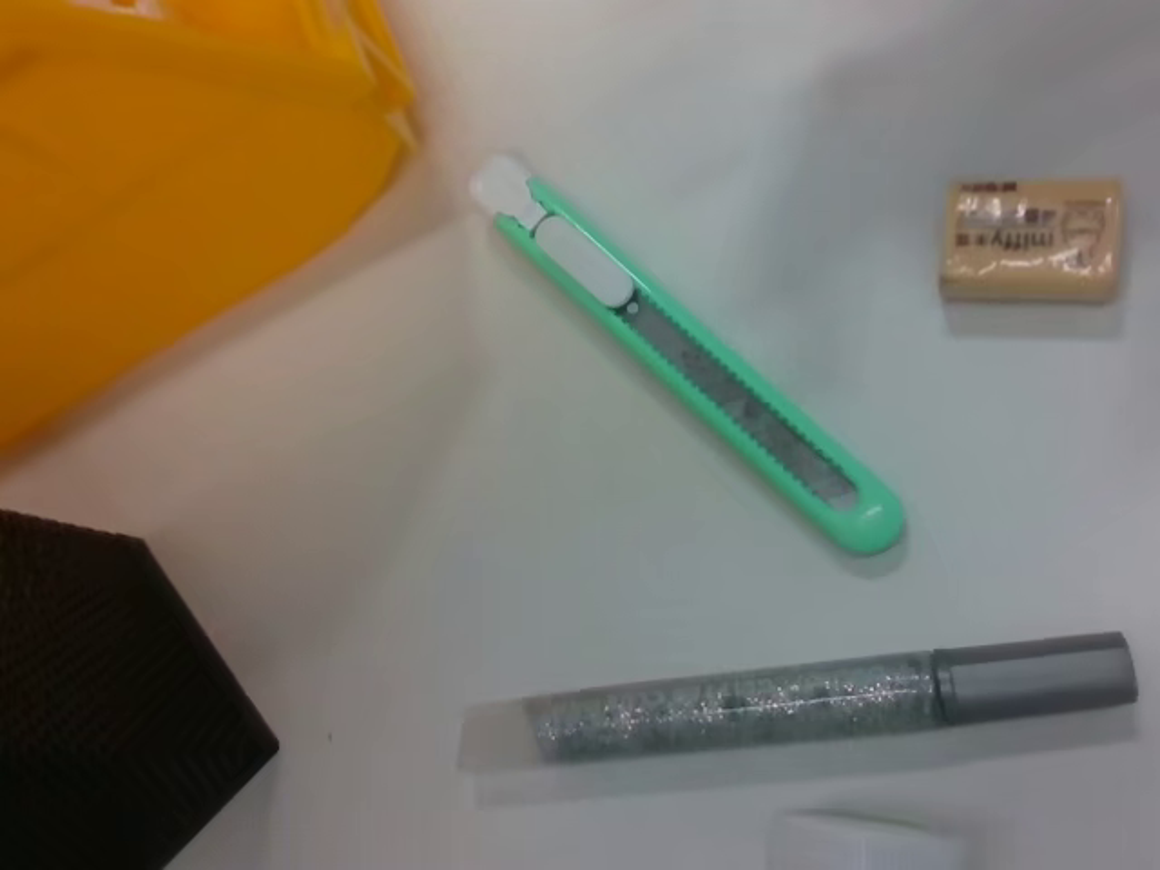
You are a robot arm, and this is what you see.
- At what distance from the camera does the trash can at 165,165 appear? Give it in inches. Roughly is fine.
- about 9 in
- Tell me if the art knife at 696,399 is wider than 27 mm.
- no
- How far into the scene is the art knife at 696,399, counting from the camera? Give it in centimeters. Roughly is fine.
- about 24 cm
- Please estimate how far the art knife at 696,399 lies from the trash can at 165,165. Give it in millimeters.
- about 123 mm
